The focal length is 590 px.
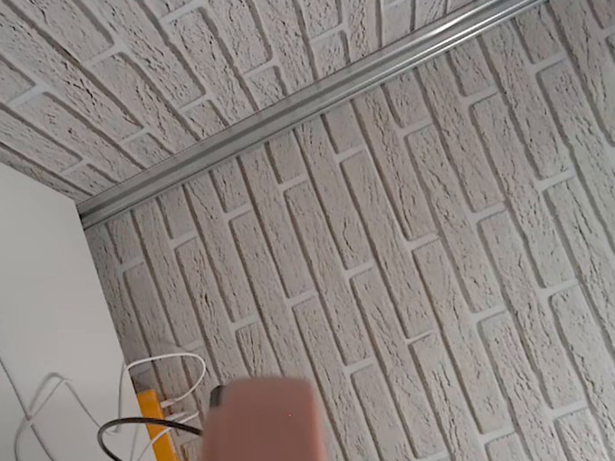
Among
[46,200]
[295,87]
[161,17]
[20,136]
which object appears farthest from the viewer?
[295,87]

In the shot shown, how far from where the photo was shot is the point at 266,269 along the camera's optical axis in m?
0.84

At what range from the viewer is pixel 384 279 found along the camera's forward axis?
2.680 ft

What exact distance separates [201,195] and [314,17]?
0.28 m

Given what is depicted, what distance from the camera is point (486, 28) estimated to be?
85.6cm

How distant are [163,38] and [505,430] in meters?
0.60

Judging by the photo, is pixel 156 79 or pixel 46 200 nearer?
pixel 156 79

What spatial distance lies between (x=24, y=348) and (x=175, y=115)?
0.33m

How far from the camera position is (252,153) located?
2.872 feet

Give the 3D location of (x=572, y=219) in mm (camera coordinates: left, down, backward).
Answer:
(-337, -6, -797)

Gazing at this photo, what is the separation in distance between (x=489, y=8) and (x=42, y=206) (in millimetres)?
618

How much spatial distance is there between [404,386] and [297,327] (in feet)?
0.54

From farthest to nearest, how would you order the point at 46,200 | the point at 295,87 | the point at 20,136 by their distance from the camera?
the point at 295,87, the point at 46,200, the point at 20,136

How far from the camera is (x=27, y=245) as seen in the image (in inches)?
26.19

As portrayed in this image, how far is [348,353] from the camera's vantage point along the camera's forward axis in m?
0.81

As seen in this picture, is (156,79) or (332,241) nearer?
(156,79)

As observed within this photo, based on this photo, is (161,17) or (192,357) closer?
(161,17)

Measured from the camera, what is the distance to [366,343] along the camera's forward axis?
2.637 feet

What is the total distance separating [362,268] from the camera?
82.4cm

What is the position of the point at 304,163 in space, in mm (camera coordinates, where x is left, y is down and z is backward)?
(9, -81, -863)

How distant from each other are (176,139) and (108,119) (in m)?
0.12

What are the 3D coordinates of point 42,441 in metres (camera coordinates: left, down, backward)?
(0.258, 0.191, -0.532)

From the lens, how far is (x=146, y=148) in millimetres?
801
